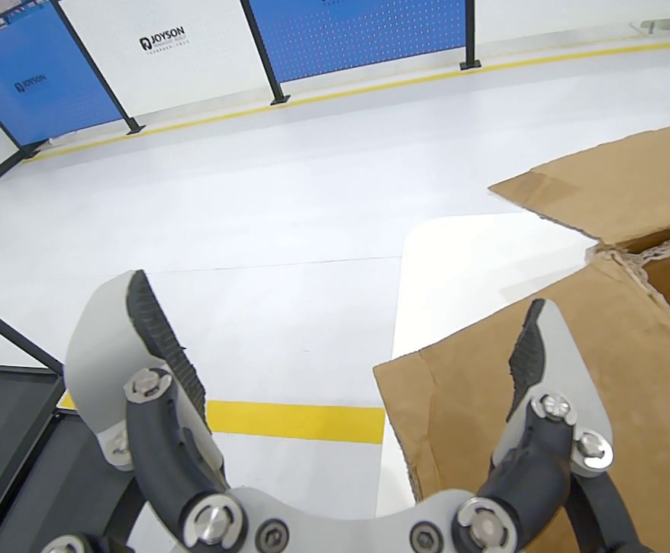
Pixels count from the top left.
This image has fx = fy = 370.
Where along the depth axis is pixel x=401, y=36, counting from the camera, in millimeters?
2432
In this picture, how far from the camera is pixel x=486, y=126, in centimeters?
188.3
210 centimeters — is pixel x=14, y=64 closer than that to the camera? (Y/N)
N
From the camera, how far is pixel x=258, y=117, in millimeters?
2694
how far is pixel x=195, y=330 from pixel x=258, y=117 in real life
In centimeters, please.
191.0
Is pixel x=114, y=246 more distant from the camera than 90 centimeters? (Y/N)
Y
